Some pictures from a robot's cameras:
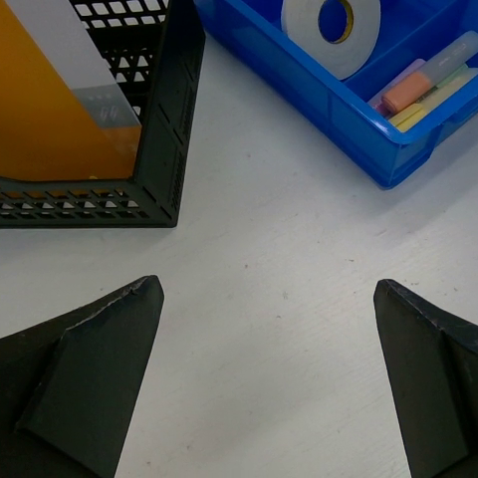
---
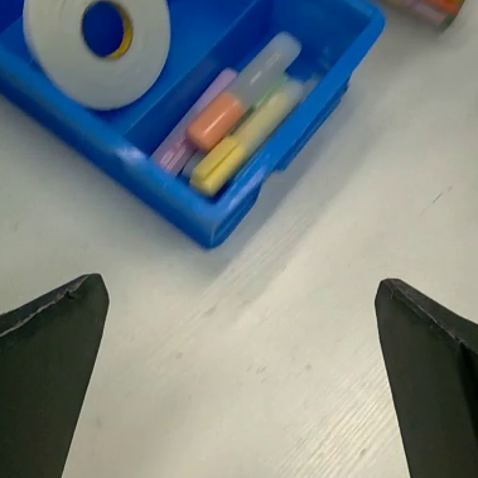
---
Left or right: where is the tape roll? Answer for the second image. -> left
